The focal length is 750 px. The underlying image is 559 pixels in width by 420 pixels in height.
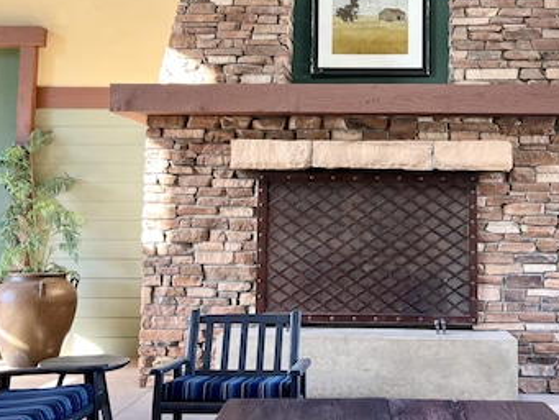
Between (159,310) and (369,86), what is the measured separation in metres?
2.23

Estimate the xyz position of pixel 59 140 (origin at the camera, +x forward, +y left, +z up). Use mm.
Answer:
(7036, 1971, 641)

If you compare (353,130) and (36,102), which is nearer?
(353,130)

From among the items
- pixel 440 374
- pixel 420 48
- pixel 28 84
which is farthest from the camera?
pixel 28 84

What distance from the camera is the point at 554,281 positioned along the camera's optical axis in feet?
17.5

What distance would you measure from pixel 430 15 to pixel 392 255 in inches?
78.8

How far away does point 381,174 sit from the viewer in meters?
5.49

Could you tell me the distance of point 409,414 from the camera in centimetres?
314

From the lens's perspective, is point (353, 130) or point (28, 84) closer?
point (353, 130)

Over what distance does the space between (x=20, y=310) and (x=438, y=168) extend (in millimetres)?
3427

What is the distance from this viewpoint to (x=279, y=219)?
558cm

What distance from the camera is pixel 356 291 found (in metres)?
5.47

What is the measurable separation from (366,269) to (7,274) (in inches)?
118

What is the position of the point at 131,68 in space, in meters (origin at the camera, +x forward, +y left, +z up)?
(6.97, 1.34, 1.30)

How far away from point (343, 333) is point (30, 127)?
356cm

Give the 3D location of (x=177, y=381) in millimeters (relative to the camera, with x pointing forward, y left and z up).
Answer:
(4029, 510, -870)

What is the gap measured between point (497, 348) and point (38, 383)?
3.45 meters

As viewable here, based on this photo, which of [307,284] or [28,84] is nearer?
[307,284]

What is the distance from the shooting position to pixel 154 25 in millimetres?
6954

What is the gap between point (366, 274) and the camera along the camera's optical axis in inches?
215

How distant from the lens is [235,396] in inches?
153

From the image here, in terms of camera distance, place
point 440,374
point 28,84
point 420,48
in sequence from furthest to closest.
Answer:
point 28,84
point 420,48
point 440,374

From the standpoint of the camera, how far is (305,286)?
18.1 ft
